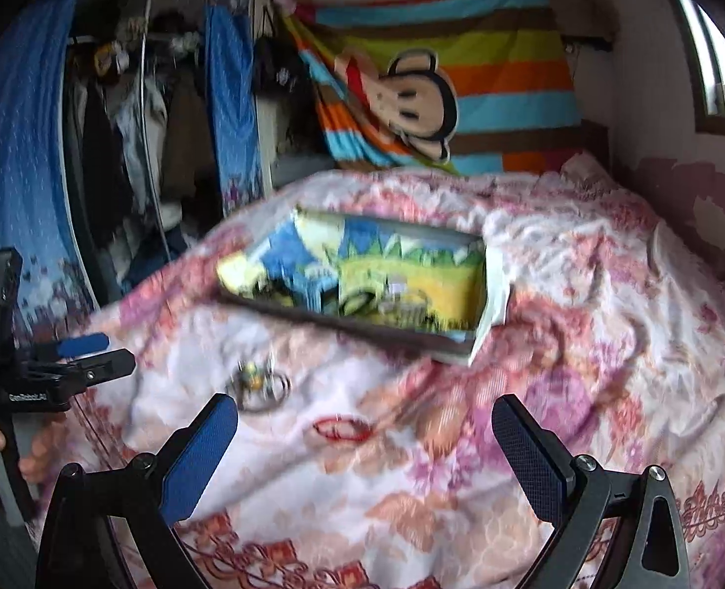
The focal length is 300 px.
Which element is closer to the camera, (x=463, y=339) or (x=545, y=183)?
(x=463, y=339)

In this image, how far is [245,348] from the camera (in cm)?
33.2

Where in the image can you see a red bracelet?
(342, 429)

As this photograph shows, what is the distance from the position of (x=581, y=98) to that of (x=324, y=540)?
2061 millimetres

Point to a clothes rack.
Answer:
(128, 124)

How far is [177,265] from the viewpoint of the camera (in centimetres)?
53.0

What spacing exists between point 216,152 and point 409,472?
128.8cm

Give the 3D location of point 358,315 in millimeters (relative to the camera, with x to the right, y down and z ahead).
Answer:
(-5, 26, 374)

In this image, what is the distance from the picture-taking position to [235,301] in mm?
399

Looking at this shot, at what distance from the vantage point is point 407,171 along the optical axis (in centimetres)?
129.5

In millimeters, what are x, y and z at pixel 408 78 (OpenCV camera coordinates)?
(246, -1176, 1330)

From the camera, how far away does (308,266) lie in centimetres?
46.8

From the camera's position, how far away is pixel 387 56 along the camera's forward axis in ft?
4.147

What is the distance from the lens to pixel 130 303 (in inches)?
15.86

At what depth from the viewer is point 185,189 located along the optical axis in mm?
974

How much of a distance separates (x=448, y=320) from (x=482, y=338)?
0.051m

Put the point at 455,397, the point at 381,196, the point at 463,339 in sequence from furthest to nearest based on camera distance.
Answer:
the point at 381,196 → the point at 463,339 → the point at 455,397

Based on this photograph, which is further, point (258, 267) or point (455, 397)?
point (258, 267)

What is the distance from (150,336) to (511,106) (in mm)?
1793
